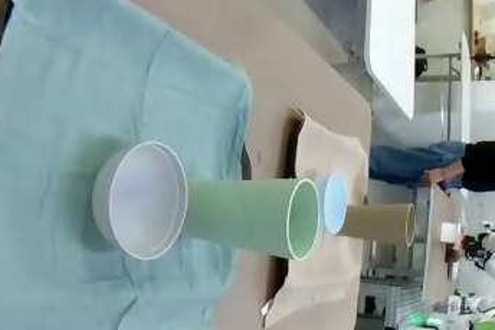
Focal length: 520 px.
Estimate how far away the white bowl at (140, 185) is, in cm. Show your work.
Real size ≈ 11.9 cm
Edge pixels: (139, 144), (139, 258)
Size in pixels = 258 - 144 = 114 px
Depth = focal length × real size / size in pixels = 520 × 11.9 / 114 = 54.3 cm
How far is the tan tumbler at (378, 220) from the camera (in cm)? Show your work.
Real size ≈ 7.3 cm
Edge pixels: (376, 240), (381, 204)
Size in pixels = √((381 - 376)² + (240 - 204)²) = 36 px
Depth = focal length × real size / size in pixels = 520 × 7.3 / 36 = 105.4 cm
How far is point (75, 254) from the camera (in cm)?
50.3
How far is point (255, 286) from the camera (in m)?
0.907
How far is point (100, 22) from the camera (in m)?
0.512
